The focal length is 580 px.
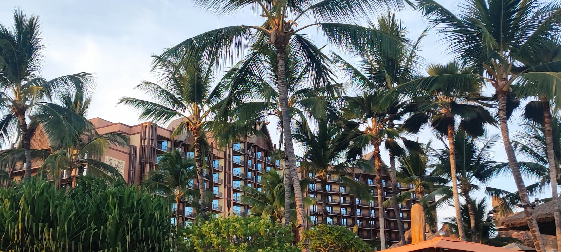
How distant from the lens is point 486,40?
16.3m

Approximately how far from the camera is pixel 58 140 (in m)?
21.7

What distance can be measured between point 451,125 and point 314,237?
336 inches

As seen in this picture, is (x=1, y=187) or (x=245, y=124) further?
(x=245, y=124)

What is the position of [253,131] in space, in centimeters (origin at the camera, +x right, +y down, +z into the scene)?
(-118, 23, 2528)

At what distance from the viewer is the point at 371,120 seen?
26.0 m

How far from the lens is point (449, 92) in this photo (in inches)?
773

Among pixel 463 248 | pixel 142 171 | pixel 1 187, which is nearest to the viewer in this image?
pixel 463 248

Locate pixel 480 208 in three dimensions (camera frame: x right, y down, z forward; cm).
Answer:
(1100, 451, 3321)

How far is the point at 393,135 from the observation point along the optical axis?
84.8 ft

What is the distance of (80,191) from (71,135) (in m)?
5.95

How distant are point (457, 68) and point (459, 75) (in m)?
4.26

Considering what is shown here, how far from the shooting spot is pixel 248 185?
64.6 m

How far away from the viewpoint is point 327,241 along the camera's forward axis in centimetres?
1968

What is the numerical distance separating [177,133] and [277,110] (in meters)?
5.70

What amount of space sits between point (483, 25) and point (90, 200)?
12065mm

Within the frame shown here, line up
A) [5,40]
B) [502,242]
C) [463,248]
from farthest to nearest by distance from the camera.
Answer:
1. [502,242]
2. [5,40]
3. [463,248]

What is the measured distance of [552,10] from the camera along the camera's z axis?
1756 centimetres

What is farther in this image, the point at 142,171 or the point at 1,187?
the point at 142,171

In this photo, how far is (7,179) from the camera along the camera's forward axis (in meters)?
24.9

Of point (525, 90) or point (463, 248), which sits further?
point (525, 90)

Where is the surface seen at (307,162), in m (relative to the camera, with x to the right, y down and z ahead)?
(1.24, 1.69, 27.46)

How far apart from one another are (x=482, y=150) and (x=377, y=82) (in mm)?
9402
